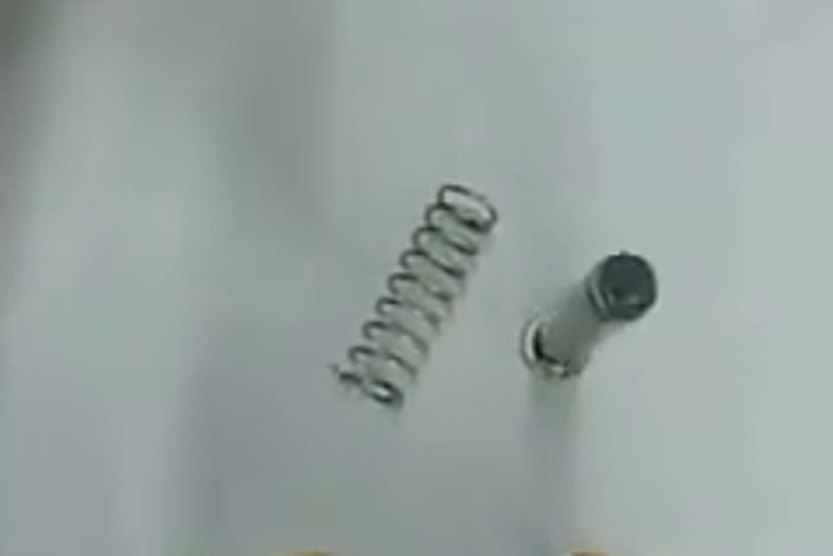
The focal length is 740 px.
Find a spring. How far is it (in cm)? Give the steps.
Pixel: (383, 361)
Opposite edges: (364, 393), (479, 193)
Size in pixels = sqrt((479 - 364)**2 + (393 - 193)**2) = 231 px
True size ~ 5.6 cm
Depth = focal length * true size / size in pixels = 740 * 5.6 / 231 = 17.9 cm
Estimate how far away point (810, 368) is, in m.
0.171
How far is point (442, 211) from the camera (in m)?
0.181
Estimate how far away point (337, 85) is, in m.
0.192
